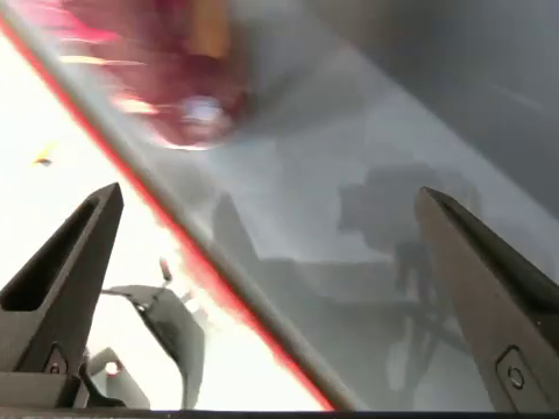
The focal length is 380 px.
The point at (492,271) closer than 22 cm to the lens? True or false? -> true
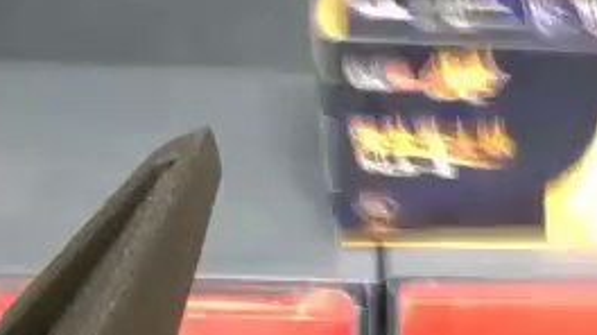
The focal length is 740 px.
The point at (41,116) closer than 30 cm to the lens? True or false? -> false
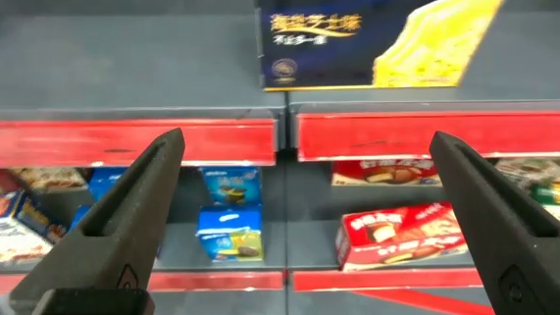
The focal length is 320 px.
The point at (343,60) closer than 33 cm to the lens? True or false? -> true
